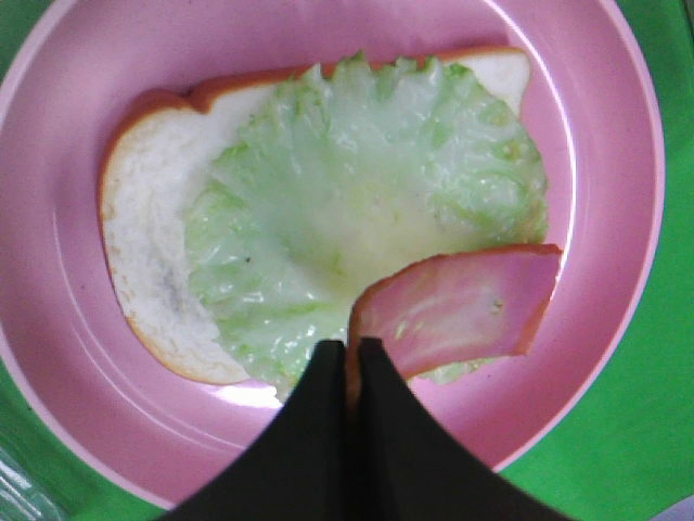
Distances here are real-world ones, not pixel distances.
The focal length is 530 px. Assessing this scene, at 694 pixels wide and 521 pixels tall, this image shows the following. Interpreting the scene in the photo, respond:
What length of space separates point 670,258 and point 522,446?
10.3 cm

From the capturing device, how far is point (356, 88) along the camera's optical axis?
0.491 ft

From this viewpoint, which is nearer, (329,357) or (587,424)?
(329,357)

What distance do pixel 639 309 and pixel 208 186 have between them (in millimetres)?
192

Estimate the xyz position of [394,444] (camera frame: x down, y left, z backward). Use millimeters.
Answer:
(30, -7, -77)

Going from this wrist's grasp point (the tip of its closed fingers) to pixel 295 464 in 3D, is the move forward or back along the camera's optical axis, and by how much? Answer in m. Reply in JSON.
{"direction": "back", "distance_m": 0.049}

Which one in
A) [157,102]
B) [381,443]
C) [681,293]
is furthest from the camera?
[681,293]

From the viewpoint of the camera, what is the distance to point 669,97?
0.665ft

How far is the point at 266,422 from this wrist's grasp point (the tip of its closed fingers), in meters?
0.096

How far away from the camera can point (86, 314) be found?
0.568ft

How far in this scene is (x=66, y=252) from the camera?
16.4 cm

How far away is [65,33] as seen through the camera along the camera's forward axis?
13.0cm

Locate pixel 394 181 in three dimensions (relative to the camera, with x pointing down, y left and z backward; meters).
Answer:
(-0.017, -0.015, -0.162)

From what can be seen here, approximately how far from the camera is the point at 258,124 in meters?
0.149

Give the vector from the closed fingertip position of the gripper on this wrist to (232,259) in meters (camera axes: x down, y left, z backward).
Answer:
(-0.025, 0.034, -0.039)

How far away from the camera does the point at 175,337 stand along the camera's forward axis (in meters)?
0.169

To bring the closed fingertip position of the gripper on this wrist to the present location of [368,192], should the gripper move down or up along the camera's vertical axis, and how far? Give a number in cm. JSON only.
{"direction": "up", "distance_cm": 4.5}

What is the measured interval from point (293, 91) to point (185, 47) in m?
0.035

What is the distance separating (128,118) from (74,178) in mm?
26

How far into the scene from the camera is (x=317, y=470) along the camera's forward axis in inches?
2.75

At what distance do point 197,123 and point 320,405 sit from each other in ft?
0.299

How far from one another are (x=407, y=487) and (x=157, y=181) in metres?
0.114

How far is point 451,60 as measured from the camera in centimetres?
15.8

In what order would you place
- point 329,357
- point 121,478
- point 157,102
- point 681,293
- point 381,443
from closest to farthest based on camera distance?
1. point 381,443
2. point 329,357
3. point 157,102
4. point 121,478
5. point 681,293

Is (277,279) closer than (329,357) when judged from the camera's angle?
No

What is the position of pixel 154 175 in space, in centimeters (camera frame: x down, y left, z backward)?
(-1.7, 5.3, -15.0)

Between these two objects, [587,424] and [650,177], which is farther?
[587,424]
